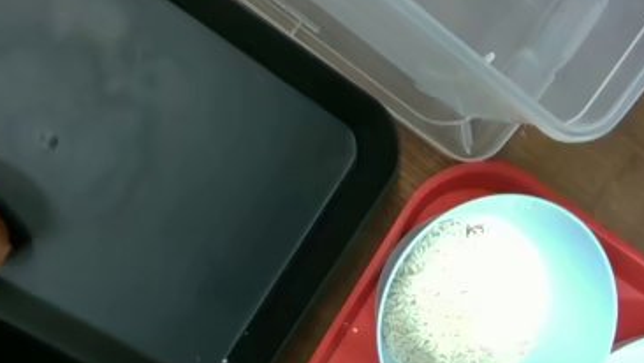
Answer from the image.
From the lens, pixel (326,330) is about 29 cm away.
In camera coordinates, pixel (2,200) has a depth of 26 cm.
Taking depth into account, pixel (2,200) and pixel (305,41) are 16 cm apart.
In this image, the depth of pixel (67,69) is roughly 26 cm.
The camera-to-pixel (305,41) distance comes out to 28 cm.
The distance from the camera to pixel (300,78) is 27 cm.
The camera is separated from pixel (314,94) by 28 cm.
